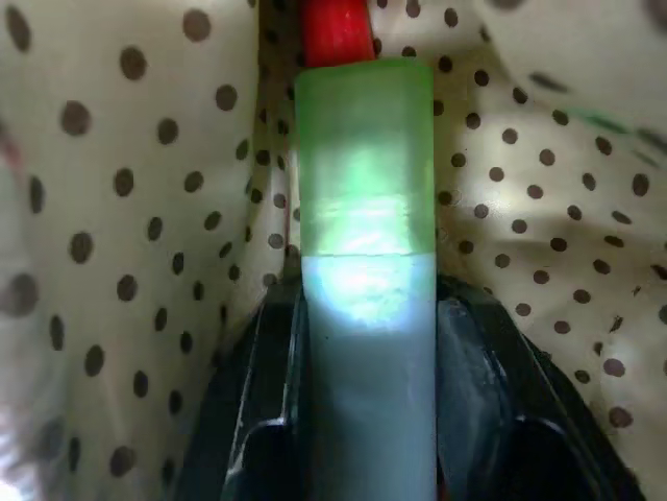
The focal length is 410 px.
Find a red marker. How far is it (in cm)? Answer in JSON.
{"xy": [336, 30], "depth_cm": 8.3}
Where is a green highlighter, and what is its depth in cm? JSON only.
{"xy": [365, 210], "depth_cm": 8.0}
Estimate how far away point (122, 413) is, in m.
0.063
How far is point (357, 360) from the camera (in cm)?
8.1
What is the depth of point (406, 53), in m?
0.093
